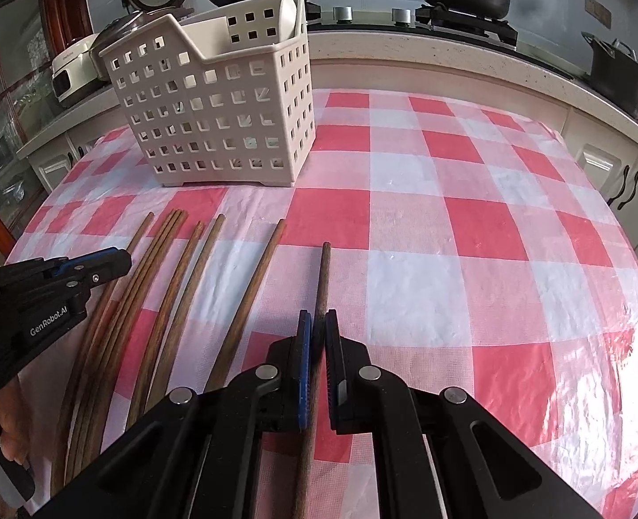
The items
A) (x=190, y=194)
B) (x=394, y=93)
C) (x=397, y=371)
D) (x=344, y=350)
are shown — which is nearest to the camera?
(x=344, y=350)

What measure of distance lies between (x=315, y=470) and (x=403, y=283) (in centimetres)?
10.5

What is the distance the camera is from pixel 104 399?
105mm

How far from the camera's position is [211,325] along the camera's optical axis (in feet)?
0.45

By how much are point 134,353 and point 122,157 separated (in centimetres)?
31.9

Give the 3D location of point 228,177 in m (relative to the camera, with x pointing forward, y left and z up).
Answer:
(0.205, 0.073, 0.065)

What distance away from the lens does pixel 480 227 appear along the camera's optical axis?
0.542 ft

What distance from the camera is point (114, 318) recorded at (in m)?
0.14

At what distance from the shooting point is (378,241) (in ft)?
0.54

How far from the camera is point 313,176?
21.1cm

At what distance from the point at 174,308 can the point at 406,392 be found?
0.13m

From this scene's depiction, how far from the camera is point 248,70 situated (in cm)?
12.9

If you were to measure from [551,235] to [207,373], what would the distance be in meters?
0.25

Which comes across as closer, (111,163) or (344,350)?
(344,350)

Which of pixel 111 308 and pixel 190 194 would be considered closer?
pixel 111 308

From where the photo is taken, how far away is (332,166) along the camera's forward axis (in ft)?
0.71

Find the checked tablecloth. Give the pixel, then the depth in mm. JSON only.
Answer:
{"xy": [448, 225], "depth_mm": 168}

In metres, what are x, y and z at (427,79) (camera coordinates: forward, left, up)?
(0.310, -0.158, 0.257)
